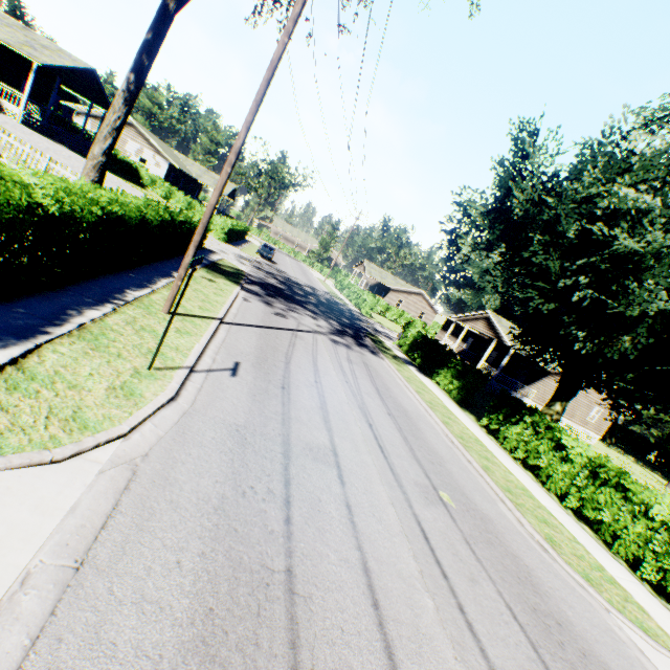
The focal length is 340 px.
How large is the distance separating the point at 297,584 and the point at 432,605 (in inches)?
82.0

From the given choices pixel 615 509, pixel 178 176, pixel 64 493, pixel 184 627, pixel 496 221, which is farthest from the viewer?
pixel 178 176

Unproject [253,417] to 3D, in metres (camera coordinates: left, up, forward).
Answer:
(1.63, -1.65, 6.72)

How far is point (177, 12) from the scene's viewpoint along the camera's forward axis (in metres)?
11.3

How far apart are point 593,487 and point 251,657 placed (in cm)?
1227

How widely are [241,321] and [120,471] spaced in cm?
841

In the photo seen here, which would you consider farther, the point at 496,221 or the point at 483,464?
the point at 496,221

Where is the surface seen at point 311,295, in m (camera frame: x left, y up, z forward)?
(2.08, 3.46, 29.52)

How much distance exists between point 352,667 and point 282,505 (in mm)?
1987

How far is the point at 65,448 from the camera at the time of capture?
386cm

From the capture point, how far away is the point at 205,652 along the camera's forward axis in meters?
2.87

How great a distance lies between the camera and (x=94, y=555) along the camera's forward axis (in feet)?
10.2

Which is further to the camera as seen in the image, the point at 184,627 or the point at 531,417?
the point at 531,417

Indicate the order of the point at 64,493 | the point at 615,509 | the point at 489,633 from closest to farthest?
the point at 64,493 → the point at 489,633 → the point at 615,509

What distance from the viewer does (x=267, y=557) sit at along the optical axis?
3992mm

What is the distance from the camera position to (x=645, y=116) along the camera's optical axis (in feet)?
34.5

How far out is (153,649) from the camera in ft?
8.91

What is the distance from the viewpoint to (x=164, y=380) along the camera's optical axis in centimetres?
612

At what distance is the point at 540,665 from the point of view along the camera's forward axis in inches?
180

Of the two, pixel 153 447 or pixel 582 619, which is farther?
pixel 582 619

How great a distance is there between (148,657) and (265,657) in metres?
1.01

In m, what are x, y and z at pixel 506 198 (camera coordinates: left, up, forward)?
(-7.07, 5.65, 13.84)

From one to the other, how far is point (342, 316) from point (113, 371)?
2207cm
